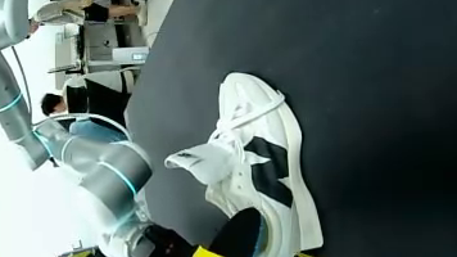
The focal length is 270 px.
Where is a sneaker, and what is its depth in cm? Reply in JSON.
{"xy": [249, 167], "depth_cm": 33.0}
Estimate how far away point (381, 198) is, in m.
0.25
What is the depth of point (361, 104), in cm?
25.8
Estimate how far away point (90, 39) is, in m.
3.40
